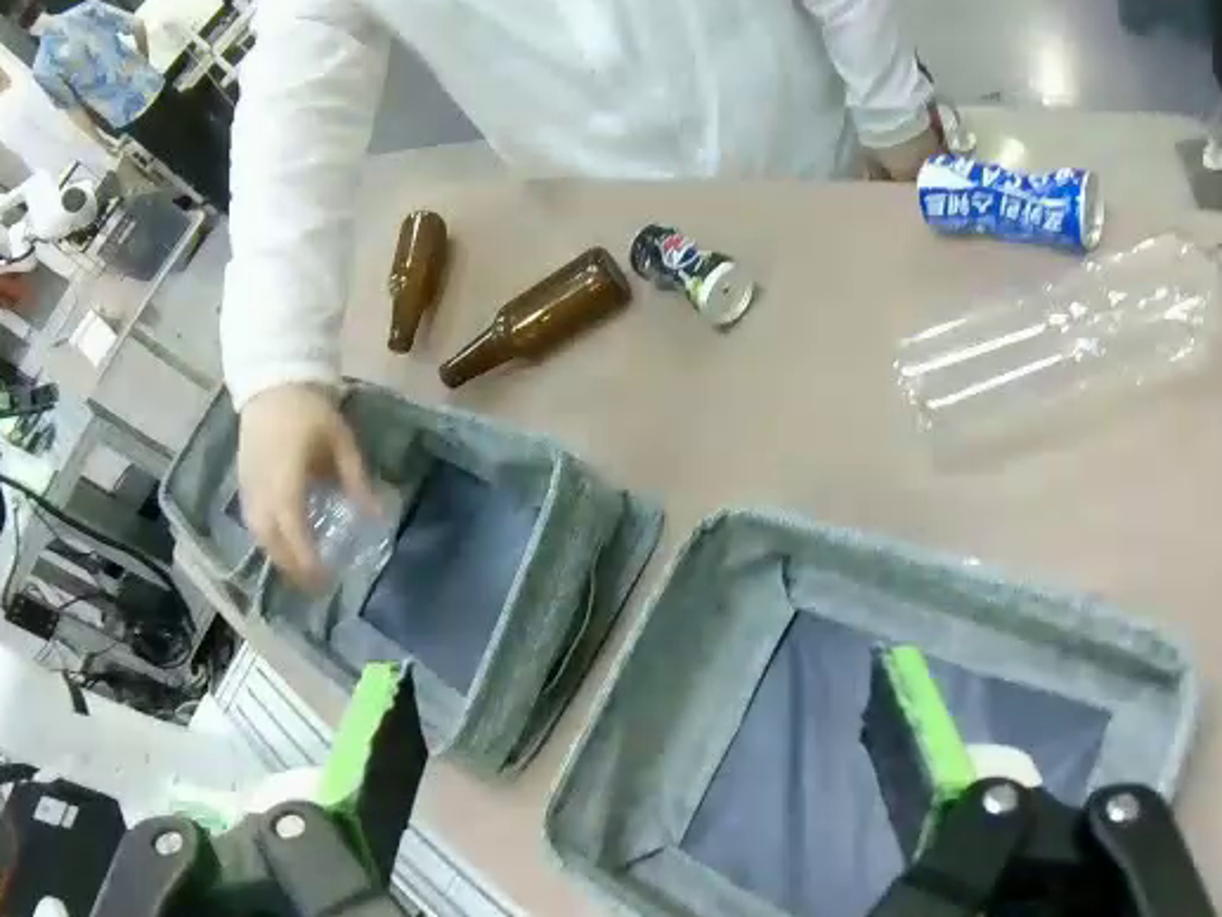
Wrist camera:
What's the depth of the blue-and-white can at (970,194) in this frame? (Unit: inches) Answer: around 21.1 in
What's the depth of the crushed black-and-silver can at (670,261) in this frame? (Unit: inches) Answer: around 26.4 in
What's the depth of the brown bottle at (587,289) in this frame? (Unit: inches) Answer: around 28.5 in
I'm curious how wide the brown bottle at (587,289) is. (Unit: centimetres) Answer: around 5.5 cm
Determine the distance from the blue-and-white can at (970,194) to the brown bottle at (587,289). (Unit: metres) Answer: around 0.330 m
